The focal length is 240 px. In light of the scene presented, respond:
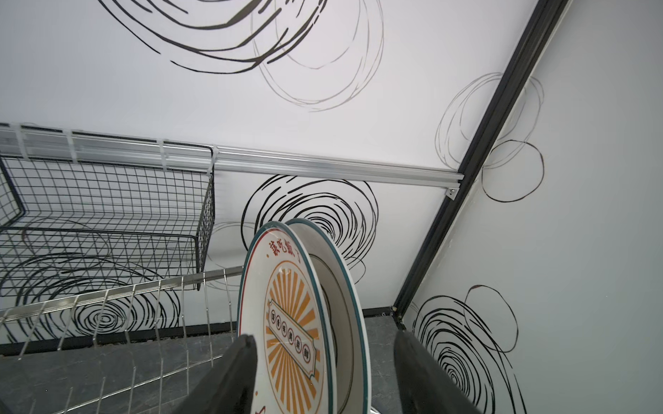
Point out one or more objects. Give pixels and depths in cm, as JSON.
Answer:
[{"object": "orange sunburst plate", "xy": [289, 328], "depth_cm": 20.9}]

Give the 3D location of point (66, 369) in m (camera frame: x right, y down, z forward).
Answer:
(-0.513, 0.295, 0.440)

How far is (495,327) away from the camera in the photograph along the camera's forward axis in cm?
49.0

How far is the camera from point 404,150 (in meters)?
0.50

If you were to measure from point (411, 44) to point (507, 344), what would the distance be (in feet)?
1.79

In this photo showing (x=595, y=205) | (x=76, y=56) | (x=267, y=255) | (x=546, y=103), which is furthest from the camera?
(x=546, y=103)

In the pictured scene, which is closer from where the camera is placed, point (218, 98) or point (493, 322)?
point (218, 98)

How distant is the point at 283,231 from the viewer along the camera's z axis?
0.20m

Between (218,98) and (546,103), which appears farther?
(546,103)

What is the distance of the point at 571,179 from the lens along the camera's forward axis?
38.9cm

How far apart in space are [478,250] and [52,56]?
770mm

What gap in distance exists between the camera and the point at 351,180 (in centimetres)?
50.6

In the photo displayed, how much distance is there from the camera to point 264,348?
0.24m

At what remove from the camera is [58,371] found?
0.44m

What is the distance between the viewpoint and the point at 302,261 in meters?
0.18

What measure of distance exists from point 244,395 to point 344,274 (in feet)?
0.31

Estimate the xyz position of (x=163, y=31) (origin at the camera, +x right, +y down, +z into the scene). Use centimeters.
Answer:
(-22.4, -21.9, 31.0)

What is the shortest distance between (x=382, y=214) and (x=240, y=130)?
1.157ft
